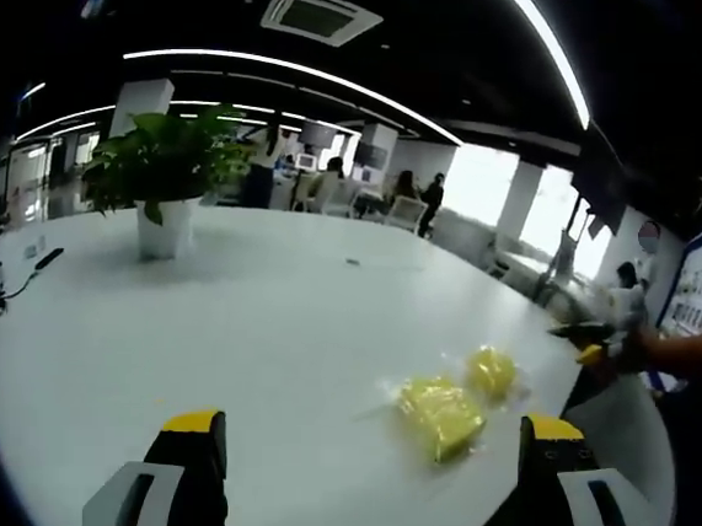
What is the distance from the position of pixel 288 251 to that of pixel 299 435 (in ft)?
1.671

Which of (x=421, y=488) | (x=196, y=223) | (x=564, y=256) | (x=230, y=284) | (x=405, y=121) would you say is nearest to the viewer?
(x=421, y=488)

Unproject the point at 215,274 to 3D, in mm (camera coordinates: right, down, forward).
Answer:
(-260, 16, 453)

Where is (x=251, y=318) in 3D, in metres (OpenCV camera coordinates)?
(-0.149, 0.079, 0.360)

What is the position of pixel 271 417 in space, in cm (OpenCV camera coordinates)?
(-8.3, 14.9, 21.7)

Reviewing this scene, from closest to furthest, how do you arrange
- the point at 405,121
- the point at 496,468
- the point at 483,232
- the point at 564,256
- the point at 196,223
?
the point at 496,468 < the point at 196,223 < the point at 564,256 < the point at 483,232 < the point at 405,121

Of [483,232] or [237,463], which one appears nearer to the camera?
[237,463]

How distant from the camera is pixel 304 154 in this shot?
339.6cm

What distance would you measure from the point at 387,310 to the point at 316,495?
376 millimetres

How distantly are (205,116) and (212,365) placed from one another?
0.438 meters

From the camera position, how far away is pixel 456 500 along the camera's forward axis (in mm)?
151

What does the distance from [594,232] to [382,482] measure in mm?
2160

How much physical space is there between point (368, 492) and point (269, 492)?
0.280ft

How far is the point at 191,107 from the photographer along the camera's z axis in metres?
4.653

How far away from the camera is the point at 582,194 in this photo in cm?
71.7

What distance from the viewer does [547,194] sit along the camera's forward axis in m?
3.885

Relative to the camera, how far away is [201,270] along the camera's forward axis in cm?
45.2

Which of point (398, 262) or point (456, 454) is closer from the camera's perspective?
point (456, 454)

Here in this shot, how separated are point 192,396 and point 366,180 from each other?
4.158m

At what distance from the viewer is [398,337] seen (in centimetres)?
41.3

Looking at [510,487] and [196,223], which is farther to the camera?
[196,223]

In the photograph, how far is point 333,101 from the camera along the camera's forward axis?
17.295ft

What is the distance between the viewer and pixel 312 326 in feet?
1.264
